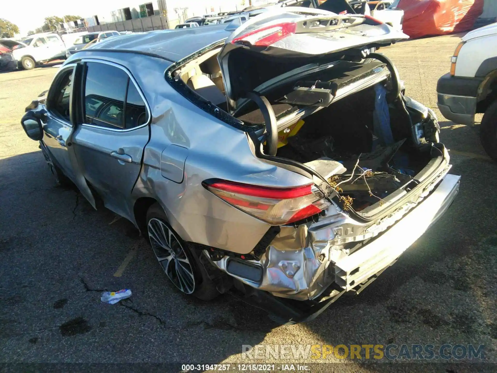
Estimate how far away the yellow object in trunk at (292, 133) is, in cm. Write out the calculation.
Opposite edges: (303, 120), (277, 147)
Physical size ≈ 31.5 cm
Size in pixels = √((303 - 277)² + (147 - 120)²) = 37 px
Focal length ≈ 370 px
Distance = focal length · physical size / size in pixels = 370 · 31.5 / 37 = 315.0 cm
